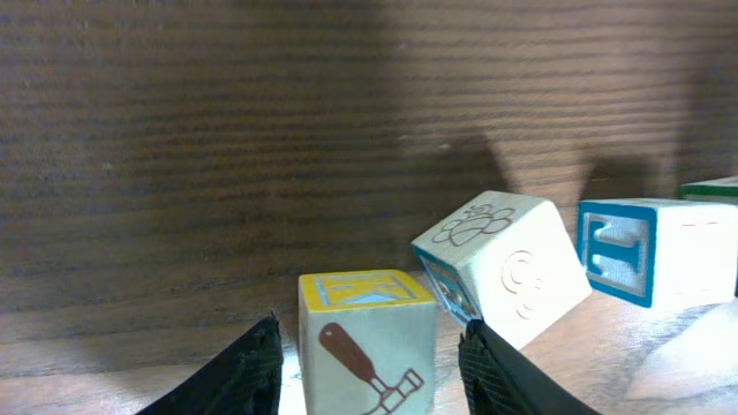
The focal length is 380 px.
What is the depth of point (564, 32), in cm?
12.4
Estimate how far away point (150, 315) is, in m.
0.099
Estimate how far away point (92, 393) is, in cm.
9.7
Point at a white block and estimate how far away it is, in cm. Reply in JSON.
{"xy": [657, 242], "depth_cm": 10.4}
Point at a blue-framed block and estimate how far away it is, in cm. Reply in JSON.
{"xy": [626, 254], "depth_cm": 11.4}
